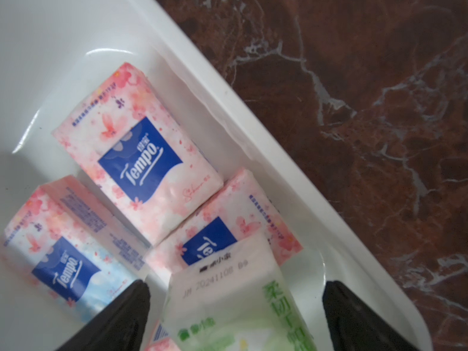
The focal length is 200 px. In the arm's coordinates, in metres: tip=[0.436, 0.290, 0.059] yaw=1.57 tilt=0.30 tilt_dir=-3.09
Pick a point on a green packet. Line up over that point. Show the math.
Green packet: at (229, 307)
Spot straight below the gripper: (237, 288)
Gap right in the image ≈ -0.003 m
Gap up in the image ≈ 0.005 m (measured in the arm's xy plane; from this camera angle, the point appears below the landing spot)
Image right, in the arm's axes = (cos(yaw), sin(yaw)) = (cos(1.57), sin(1.57)) = (0.001, 1.000)
Image up, in the arm's axes = (-sin(yaw), cos(yaw)) = (-1.000, 0.001)
Move = gap right × image right + gap up × image up = -0.003 × (0.001, 1.000) + 0.005 × (-1.000, 0.001) = (-0.005, -0.003) m
Goal = tip + move = (0.436, 0.290) + (-0.005, -0.003) = (0.431, 0.287) m
Distance to move = √((-0.005)² + (-0.003)²) = 0.006 m
Lined up to begin with (within 0.02 m)? 0.006 < 0.02, so yes
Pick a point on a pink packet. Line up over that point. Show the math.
Pink packet: at (121, 134)
Spot straight below the gripper: (237, 288)
Gap right in the image ≈ -0.057 m
Gap up in the image ≈ 0.066 m
Image right, in the arm's axes = (cos(yaw), sin(yaw)) = (cos(1.57), sin(1.57)) = (0.001, 1.000)
Image up, in the arm's axes = (-sin(yaw), cos(yaw)) = (-1.000, 0.001)
Move = gap right × image right + gap up × image up = -0.057 × (0.001, 1.000) + 0.066 × (-1.000, 0.001) = (-0.066, -0.057) m
Goal = tip + move = (0.436, 0.290) + (-0.066, -0.057) = (0.370, 0.233) m
Distance to move = √((-0.066)² + (-0.057)²) = 0.087 m
Lined up to begin with (within 0.02 m)? 0.087 ≥ 0.02, so no
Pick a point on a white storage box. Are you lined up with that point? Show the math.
White storage box: at (41, 47)
Spot straight below the gripper: (237, 288)
Gap right in the image ≈ -0.119 m
Gap up in the image ≈ 0.115 m
Image right, in the arm's axes = (cos(yaw), sin(yaw)) = (cos(1.57), sin(1.57)) = (0.001, 1.000)
Image up, in the arm's axes = (-sin(yaw), cos(yaw)) = (-1.000, 0.001)
Move = gap right × image right + gap up × image up = -0.119 × (0.001, 1.000) + 0.115 × (-1.000, 0.001) = (-0.115, -0.119) m
Goal = tip + move = (0.436, 0.290) + (-0.115, -0.119) = (0.321, 0.171) m
Distance to move = √((-0.115)² + (-0.119)²) = 0.165 m
Lined up (within 0.02 m)? 0.165 ≥ 0.02, so no
